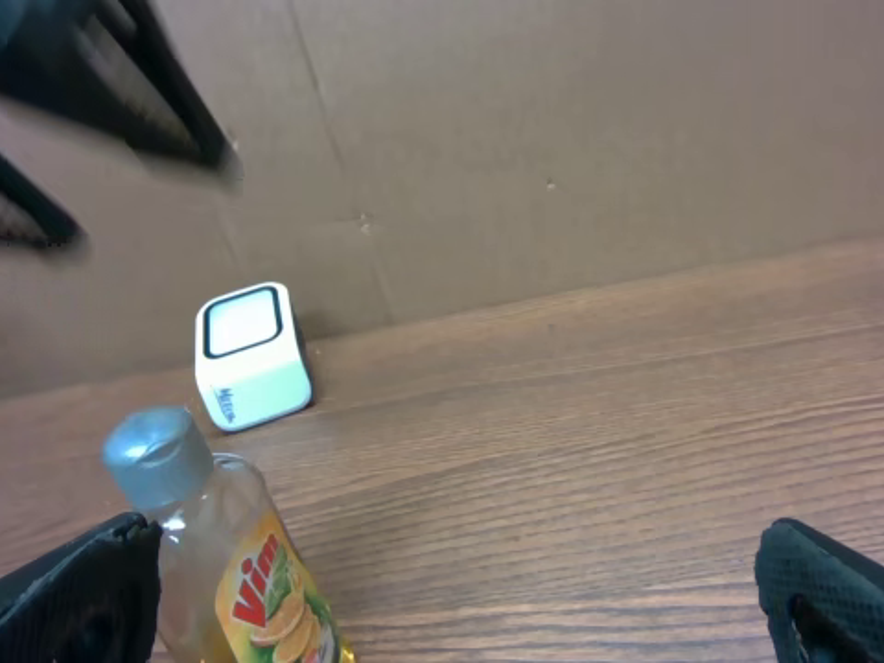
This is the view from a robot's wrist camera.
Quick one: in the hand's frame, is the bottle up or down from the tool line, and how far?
down by 11.5cm
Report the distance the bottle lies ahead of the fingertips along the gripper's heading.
8.6cm
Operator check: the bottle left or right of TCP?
left
